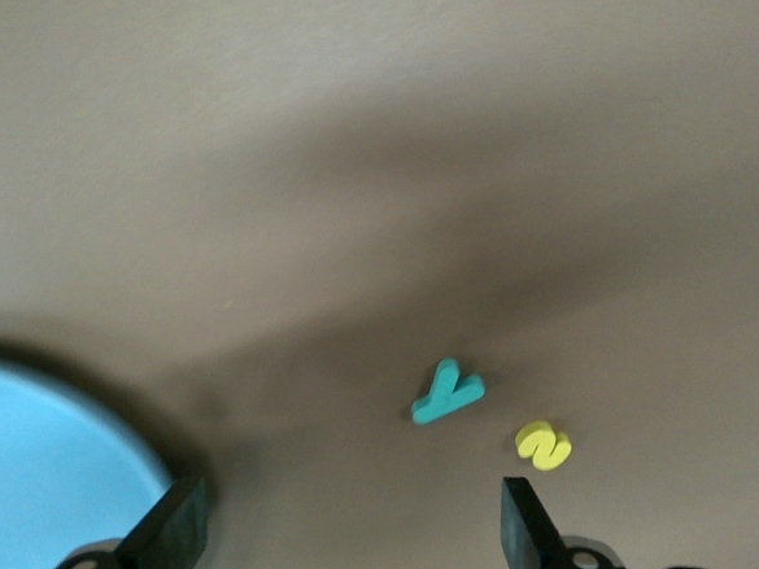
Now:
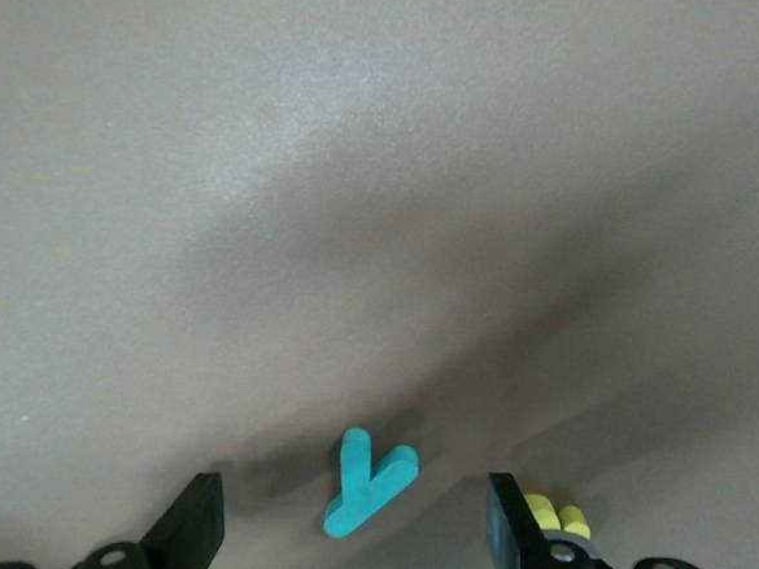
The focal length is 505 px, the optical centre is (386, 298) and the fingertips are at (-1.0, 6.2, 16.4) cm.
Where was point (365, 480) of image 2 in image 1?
[449, 392]
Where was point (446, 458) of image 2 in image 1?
[503, 387]
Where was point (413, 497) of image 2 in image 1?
[471, 407]
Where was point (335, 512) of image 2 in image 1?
[422, 408]
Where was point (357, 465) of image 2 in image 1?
[446, 382]
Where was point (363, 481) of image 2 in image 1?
[448, 392]
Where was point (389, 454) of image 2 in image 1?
[467, 378]
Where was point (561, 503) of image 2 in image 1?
[557, 428]
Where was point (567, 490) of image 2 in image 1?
[563, 421]
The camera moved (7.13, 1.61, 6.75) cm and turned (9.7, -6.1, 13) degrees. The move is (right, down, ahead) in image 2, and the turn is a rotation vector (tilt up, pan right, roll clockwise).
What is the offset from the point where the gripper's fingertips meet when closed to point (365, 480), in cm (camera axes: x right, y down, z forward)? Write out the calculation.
In image 1: (449, 392)
Lens distortion: small
Corrected for the turn = (449, 392) rotated by (-9.7, 6.1, -13) degrees = (540, 462)
Parallax in x = 540 − 365 = 175 px
Pixels from centre = 540 − 386 = 154 px
Depth = (focal length × move right − pixels from centre × move ahead) ÷ parallax = (505 × 7.13 − 154 × 6.75) ÷ 175 = (3600.65 − 1039.5) ÷ 175 = 2561.15 ÷ 175 = 14.6 cm
Right of the camera = (x − centre x) × depth ÷ focal length = (365 − 386) × 14.6 ÷ 505 = -0.6 cm
Down from the camera = (y − centre y) × depth ÷ focal length = (480 − 298) × 14.6 ÷ 505 = 5.3 cm
From the fingertips = (right, down, depth) − fingertips = (-0.6, 5.3, 14.6) − (-1.0, 6.2, 16.4) = (0.4, -0.9, -1.8) cm
Between the fingers? maybe
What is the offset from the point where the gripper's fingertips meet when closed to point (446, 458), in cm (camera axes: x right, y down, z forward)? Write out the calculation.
In image 1: (503, 387)
Lens distortion: small
Corrected for the turn = (503, 387) rotated by (-9.7, 6.1, -13) degrees = (596, 445)
Parallax in x = 596 − 446 = 150 px
Pixels from centre = 596 − 386 = 210 px
Depth = (focal length × move right − pixels from centre × move ahead) ÷ parallax = (505 × 7.13 − 210 × 6.75) ÷ 150 = (3600.65 − 1417.5) ÷ 150 = 2183.15 ÷ 150 = 14.6 cm
Right of the camera = (x − centre x) × depth ÷ focal length = (446 − 386) × 14.6 ÷ 505 = 1.7 cm
Down from the camera = (y − centre y) × depth ÷ focal length = (458 − 298) × 14.6 ÷ 505 = 4.6 cm
From the fingertips = (right, down, depth) − fingertips = (1.7, 4.6, 14.6) − (-1.0, 6.2, 16.4) = (2.7, -1.6, -1.8) cm
Between the fingers? maybe
